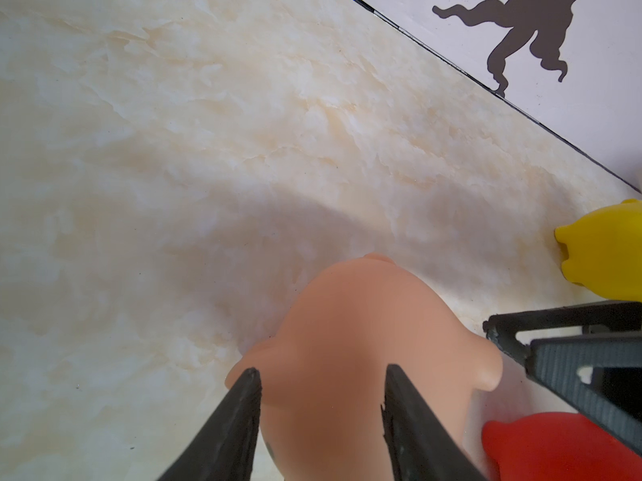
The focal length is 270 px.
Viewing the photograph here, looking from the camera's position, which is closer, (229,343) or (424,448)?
(424,448)

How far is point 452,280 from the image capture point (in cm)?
27.2

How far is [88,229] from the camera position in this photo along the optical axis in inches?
6.27

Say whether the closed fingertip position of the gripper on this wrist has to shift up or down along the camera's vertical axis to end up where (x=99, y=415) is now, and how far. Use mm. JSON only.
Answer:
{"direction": "down", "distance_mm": 38}

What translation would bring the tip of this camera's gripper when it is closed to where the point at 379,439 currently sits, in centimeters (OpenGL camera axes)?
(2.3, -2.6, -1.1)

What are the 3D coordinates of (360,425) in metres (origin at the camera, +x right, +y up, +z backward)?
(0.015, -0.068, -0.109)

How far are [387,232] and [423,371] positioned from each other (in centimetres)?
14.9

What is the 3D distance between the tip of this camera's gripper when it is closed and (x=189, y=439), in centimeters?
11.0

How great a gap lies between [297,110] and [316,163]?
52mm

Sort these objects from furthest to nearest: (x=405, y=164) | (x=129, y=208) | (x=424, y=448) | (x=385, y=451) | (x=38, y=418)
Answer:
(x=405, y=164) > (x=129, y=208) > (x=38, y=418) > (x=385, y=451) > (x=424, y=448)

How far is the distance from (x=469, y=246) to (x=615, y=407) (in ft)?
0.681

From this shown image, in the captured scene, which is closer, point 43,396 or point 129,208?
point 43,396

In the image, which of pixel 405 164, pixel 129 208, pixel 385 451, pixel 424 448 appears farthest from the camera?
pixel 405 164

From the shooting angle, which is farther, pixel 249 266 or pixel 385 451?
pixel 249 266

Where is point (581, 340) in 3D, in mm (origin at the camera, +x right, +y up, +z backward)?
(103, -37, -109)

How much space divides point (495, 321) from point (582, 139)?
58.8 cm

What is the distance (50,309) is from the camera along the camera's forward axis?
14.4cm

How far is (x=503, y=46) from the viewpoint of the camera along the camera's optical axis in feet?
1.319

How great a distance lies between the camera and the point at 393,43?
0.341 meters

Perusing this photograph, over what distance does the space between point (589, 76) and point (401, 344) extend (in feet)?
1.895

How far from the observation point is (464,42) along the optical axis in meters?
0.400

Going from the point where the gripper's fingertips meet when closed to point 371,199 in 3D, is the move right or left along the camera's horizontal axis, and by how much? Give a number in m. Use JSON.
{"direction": "right", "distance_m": 0.049}

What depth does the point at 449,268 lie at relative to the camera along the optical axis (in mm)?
274

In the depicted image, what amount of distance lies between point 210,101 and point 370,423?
0.230m

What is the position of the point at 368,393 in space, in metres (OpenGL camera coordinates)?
(0.020, -0.059, -0.113)

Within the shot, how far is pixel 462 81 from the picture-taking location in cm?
38.9

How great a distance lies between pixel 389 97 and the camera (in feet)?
1.010
